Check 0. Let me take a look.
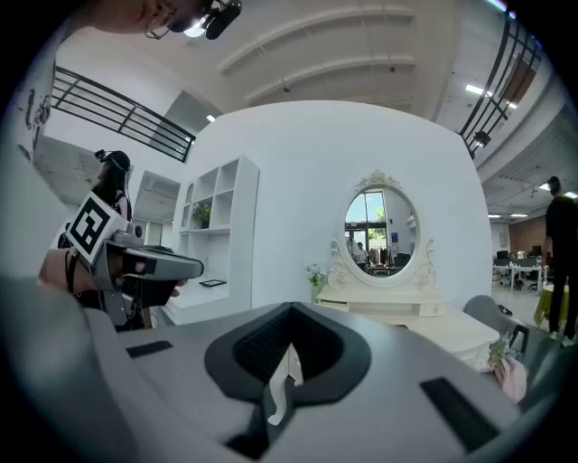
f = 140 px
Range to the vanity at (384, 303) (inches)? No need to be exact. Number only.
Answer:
22
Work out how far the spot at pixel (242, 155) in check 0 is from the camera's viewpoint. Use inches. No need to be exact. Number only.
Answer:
41
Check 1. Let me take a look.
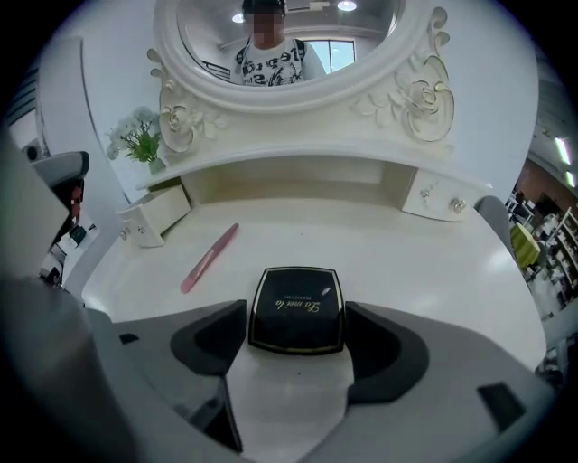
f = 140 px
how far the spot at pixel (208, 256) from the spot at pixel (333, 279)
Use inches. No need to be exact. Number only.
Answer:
6
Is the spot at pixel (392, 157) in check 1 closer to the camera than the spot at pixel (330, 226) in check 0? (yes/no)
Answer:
Yes.
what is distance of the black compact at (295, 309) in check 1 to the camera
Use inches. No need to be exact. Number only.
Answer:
3
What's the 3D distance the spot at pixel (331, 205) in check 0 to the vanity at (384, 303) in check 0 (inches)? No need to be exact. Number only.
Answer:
27
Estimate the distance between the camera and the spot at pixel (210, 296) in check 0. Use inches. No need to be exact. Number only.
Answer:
33
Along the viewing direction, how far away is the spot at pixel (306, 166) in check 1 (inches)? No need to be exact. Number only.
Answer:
11
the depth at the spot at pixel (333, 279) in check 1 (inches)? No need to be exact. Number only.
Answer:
4
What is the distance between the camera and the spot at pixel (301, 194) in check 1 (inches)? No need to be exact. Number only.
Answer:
10
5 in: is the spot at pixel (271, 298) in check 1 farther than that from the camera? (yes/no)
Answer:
No.
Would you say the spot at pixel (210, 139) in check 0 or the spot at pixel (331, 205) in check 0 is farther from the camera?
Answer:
spot at pixel (210, 139) in check 0
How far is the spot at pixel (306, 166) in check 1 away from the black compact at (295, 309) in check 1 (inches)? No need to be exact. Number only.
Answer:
11
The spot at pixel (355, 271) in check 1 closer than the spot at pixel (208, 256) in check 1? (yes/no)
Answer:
Yes.
